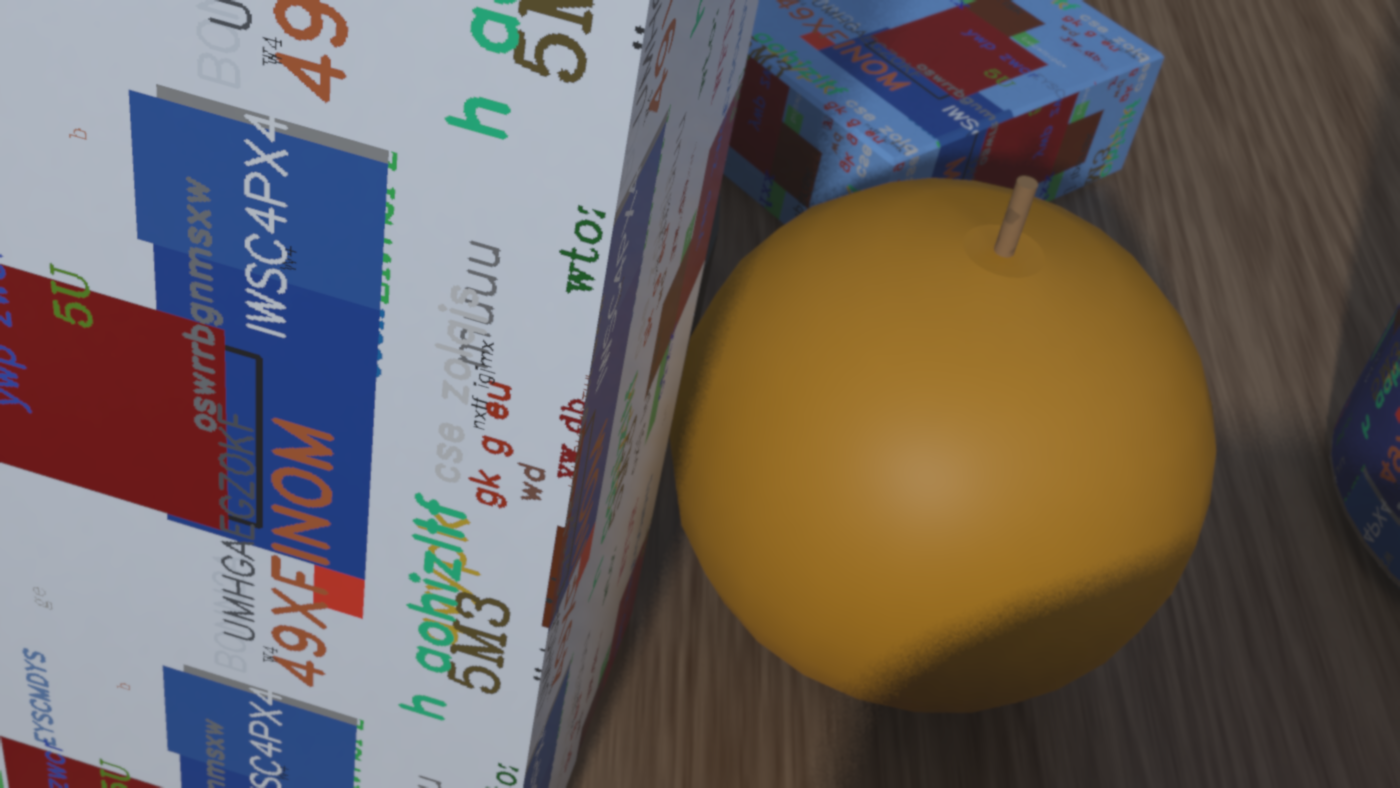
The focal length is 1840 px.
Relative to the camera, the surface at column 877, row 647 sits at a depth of 8.6 in.
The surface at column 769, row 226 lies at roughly 12.8 in from the camera.
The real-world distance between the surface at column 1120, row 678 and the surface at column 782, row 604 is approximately 2.5 in.
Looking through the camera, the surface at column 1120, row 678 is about 10.2 in away.
